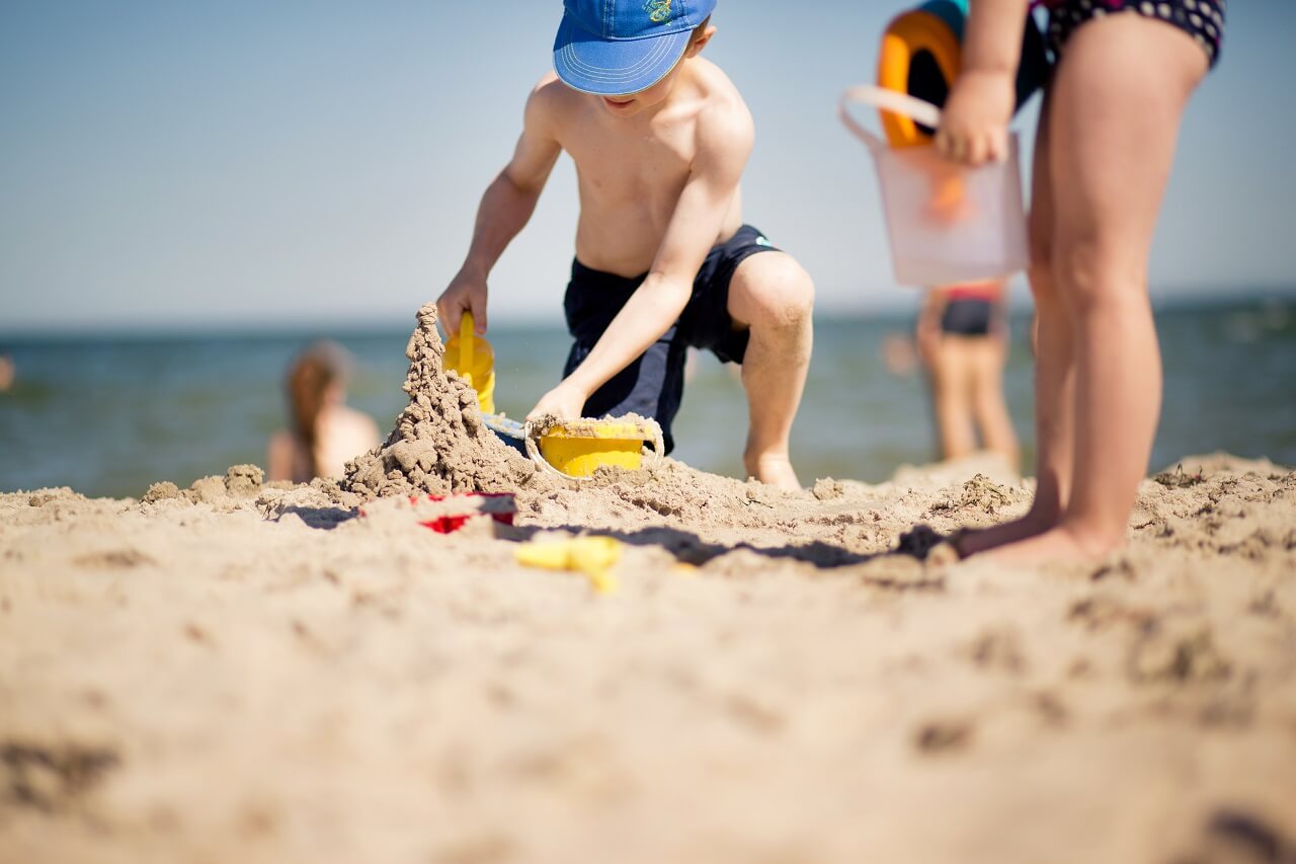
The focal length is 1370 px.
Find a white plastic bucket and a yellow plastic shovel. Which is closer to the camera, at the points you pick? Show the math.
White plastic bucket: at (943, 202), depth ~ 109.2 cm
Yellow plastic shovel: at (473, 362), depth ~ 165.9 cm
Depths: 109.2 < 165.9
Closer to the camera: white plastic bucket
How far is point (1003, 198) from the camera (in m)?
1.081
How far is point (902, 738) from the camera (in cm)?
83.9
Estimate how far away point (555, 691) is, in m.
0.886
